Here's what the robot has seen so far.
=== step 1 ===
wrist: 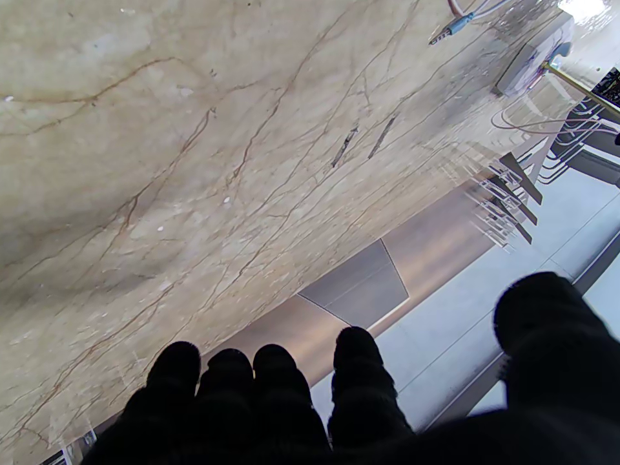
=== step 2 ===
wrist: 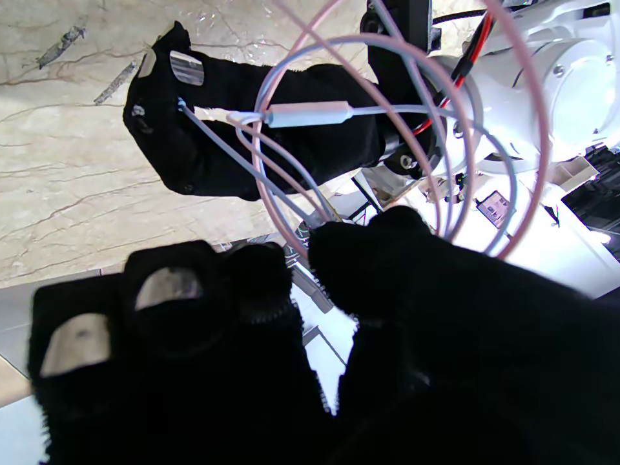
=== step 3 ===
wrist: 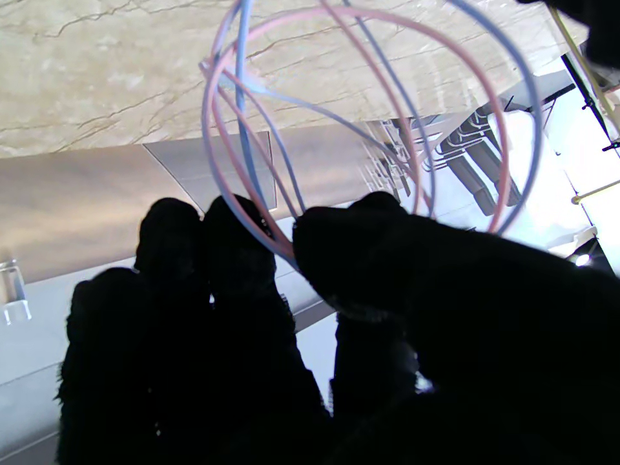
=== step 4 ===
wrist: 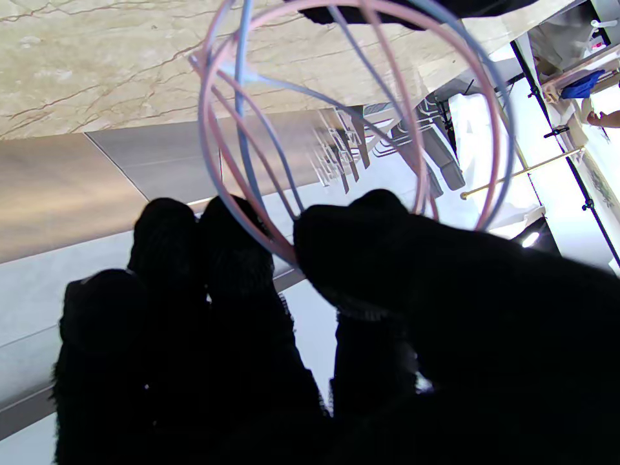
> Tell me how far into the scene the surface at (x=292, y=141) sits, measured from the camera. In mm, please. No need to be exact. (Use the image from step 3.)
629
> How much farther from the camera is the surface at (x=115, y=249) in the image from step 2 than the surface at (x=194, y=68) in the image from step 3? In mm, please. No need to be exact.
167
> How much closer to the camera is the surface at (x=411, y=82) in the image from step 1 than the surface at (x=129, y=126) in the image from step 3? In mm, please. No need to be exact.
80
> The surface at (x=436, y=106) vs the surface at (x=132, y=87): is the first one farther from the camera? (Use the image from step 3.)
Yep.
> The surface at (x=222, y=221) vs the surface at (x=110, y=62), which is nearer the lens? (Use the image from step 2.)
surface at (x=110, y=62)
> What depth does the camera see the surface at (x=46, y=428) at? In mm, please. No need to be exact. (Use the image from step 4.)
345
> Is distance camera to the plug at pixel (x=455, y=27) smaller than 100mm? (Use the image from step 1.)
Nope.
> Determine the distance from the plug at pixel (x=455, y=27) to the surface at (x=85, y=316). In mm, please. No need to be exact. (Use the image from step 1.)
343
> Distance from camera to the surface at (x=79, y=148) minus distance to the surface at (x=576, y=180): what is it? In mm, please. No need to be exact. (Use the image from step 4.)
-1351
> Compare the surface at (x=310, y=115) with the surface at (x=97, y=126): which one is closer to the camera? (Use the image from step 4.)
surface at (x=97, y=126)
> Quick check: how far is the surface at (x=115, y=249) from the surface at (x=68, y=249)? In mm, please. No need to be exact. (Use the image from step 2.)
79
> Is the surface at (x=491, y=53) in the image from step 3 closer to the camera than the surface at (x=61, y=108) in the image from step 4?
Nope.
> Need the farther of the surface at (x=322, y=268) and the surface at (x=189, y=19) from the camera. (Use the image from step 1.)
surface at (x=322, y=268)
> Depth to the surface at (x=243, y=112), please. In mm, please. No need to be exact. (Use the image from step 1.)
192
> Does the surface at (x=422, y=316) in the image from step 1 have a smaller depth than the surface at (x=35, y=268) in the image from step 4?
Nope.
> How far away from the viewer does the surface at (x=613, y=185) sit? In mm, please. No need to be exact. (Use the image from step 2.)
4583
